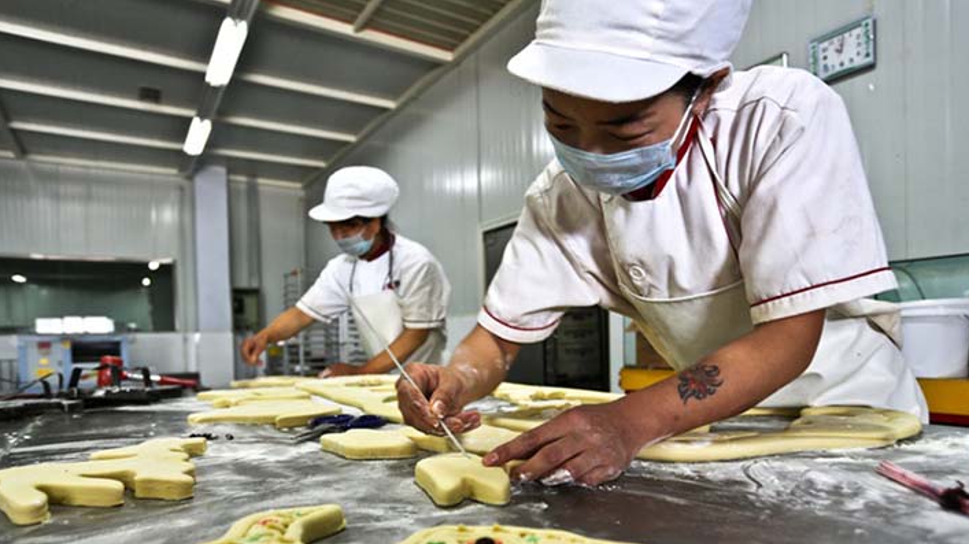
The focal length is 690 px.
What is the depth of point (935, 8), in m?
1.665
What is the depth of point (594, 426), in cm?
77.8
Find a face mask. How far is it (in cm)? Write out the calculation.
Location: (620, 163)
Edge pixels: (568, 173), (673, 152)
Apparent size = √((673 − 568)² + (173 − 152)²) = 107 px
Real size ≈ 12.9 cm
Depth = focal length × real size / apparent size = 690 × 12.9 / 107 = 83.2 cm
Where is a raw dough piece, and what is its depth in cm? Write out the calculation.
Location: (794, 436)
Edge pixels: (638, 455), (920, 422)
Apparent size = √((920 − 638)² + (455 − 422)²) = 284 px
Real size ≈ 37.4 cm
Depth = focal length × real size / apparent size = 690 × 37.4 / 284 = 90.9 cm
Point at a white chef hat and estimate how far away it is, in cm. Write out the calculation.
Location: (357, 195)
Edge pixels: (310, 210), (398, 182)
Apparent size = √((398 − 310)² + (210 − 182)²) = 92 px
Real size ≈ 27.1 cm
Depth = focal length × real size / apparent size = 690 × 27.1 / 92 = 203.2 cm
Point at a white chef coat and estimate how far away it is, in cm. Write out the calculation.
Location: (725, 248)
Edge pixels: (511, 240), (881, 244)
Apparent size = √((881 − 511)² + (244 − 240)²) = 370 px
Real size ≈ 49.7 cm
Depth = focal length × real size / apparent size = 690 × 49.7 / 370 = 92.7 cm
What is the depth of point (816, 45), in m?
1.926
